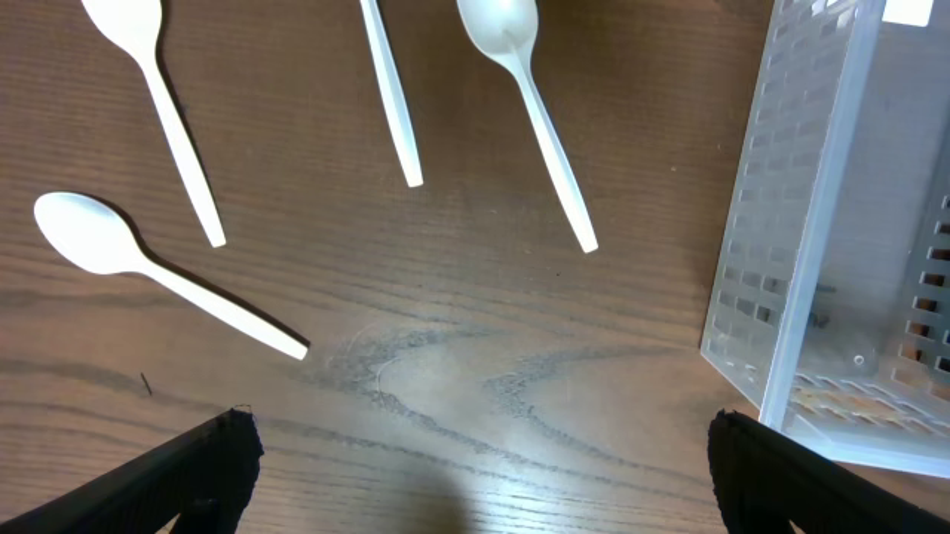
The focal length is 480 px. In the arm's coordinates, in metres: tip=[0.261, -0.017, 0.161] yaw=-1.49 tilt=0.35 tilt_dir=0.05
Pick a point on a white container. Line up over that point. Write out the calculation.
White container: pixel (826, 335)
Going straight down, the gripper lands at: (473, 296)
Offset right in the picture ≈ 0.198 m
Offset up in the picture ≈ -0.020 m
Picture right, in the arm's axes = (cos(yaw), sin(yaw)) = (cos(-1.49), sin(-1.49)) = (0.081, -0.997)
Picture up, in the arm's axes = (-sin(yaw), cos(yaw)) = (0.997, 0.081)
Move = offset right × picture right + offset up × picture up = 0.198 × (0.081, -0.997) + (-0.020) × (0.997, 0.081) = (-0.004, -0.199) m
New position = tip + move = (0.261, -0.017) + (-0.004, -0.199) = (0.257, -0.216) m
Length of the move = √((-0.004)² + (-0.199)²) = 0.199 m
Lined up to begin with (within 0.02 m)? 0.199 ≥ 0.02, so no
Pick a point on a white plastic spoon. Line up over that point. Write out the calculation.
White plastic spoon: pixel (86, 230)
Going straight down, the gripper lands at: (473, 296)
Offset right in the picture ≈ -0.215 m
Offset up in the picture ≈ 0.034 m
Picture right, in the arm's axes = (cos(yaw), sin(yaw)) = (cos(-1.49), sin(-1.49)) = (0.081, -0.997)
Picture up, in the arm's axes = (-sin(yaw), cos(yaw)) = (0.997, 0.081)
Move = offset right × picture right + offset up × picture up = -0.215 × (0.081, -0.997) + 0.034 × (0.997, 0.081) = (0.016, 0.217) m
New position = tip + move = (0.261, -0.017) + (0.016, 0.217) = (0.277, 0.200) m
Length of the move = √(0.016² + 0.217²) = 0.218 m
Lined up to begin with (within 0.02 m)? 0.218 ≥ 0.02, so no
